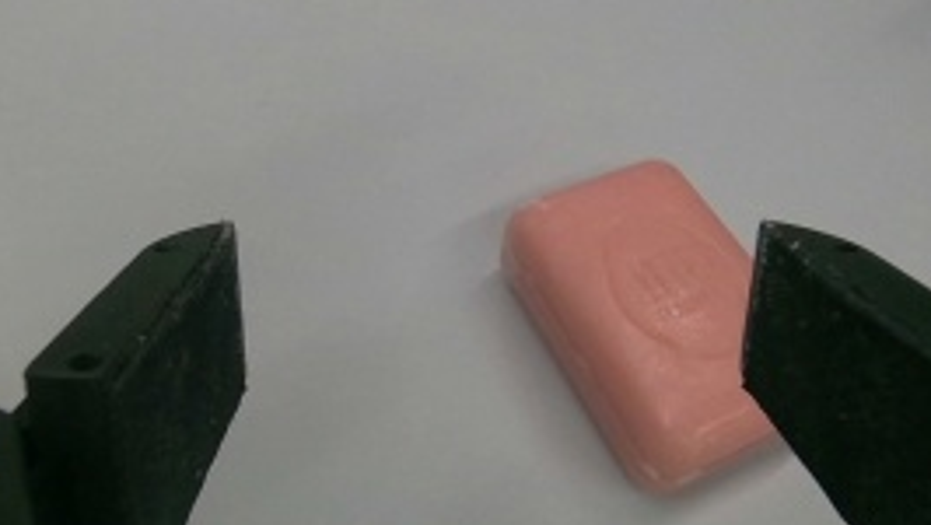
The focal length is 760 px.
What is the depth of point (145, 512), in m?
0.07
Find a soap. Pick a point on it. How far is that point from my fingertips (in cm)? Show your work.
Where the fingertips would meet: at (481, 278), depth ~ 11.4 cm
Soap: at (642, 316), depth ~ 17.8 cm
Forward = object depth - fingertip depth = 17.8 - 11.4 = 6.4 cm
Right of the fingertips ~ 4.3 cm
Down from the fingertips ~ 1.3 cm
Distance = sqrt(forward**2 + right**2 + down**2) = sqrt(6.4**2 + 4.3**2 + 1.3**2) = 7.8 cm
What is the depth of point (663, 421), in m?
0.17
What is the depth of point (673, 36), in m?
0.28
